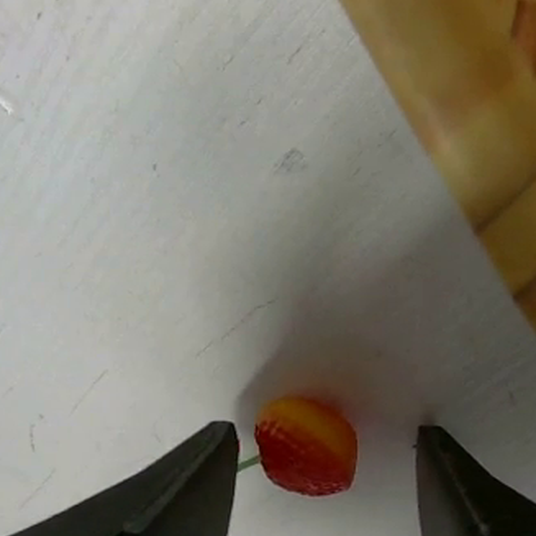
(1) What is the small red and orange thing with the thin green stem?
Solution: It looks like a small fruit, such as a strawberry or cherry, possibly a toy one.
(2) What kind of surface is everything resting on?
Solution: A scuffed white or light grey surface
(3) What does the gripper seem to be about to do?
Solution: It seems to be about to pick up the small fruit-like object between its fingers.
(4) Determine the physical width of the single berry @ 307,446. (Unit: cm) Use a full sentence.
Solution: The real-world width of the single berry @ 307,446 is close to 2.2 cm.
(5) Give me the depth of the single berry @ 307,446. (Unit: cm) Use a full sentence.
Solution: By my estimate, the single berry @ 307,446 is 14.0 cm from the camera.
